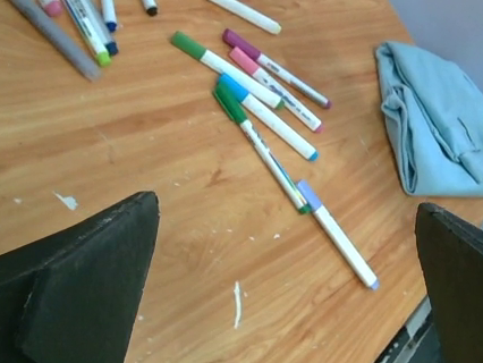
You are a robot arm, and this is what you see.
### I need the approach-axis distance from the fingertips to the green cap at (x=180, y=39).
25cm

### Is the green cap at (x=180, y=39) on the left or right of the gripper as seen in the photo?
left

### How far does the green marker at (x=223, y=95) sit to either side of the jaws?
6cm to the left

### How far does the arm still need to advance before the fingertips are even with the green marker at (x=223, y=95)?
21cm

